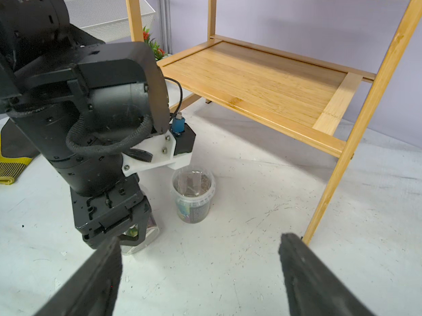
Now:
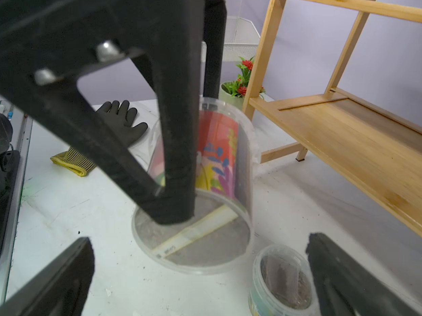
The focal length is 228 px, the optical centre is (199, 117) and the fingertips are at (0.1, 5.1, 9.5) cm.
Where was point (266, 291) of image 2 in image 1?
[180, 196]
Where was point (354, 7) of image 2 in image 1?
out of view
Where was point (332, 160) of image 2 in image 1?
[200, 90]
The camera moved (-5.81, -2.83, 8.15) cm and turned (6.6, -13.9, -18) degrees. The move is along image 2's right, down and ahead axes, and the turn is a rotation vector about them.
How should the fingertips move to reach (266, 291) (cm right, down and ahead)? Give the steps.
Same point in image 1: (180, 196)
Lens distortion: small
Without the rotation = (180, 196) rotated by (-6.6, 13.9, 18) degrees = (206, 225)
Disparity in y = 225 - 291 = -66 px
Pixels from centre = 225 - 117 = 108 px
Depth = (focal length · move down - pixels from centre · move ahead) / disparity = (228 · (-2.83) - 108 · 8.15) / (-66) = (-645.24 - 880.2) / (-66) = -1525.44 / (-66) = 23.1 cm
Right of the camera ≈ 6.8 cm
Down from the camera ≈ 16.6 cm
From the fingertips = (right, down, depth) - fingertips = (6.8, 16.6, 23.1) - (0.1, 5.1, 9.5) = (6.7, 11.5, 13.6) cm
Is that point where the fingertips would close? no
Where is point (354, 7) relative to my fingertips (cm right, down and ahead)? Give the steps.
Same point in image 1: out of view, so can't triangulate
Depth by eye ≈ 20.1 cm
Right of the camera ≈ 13.7 cm
Down from the camera ≈ -9.1 cm
From the fingertips = (right, down, depth) - fingertips = (13.7, -9.1, 20.1) - (0.1, 5.1, 9.5) = (13.6, -14.2, 10.6) cm
Is that point where the fingertips would close? no
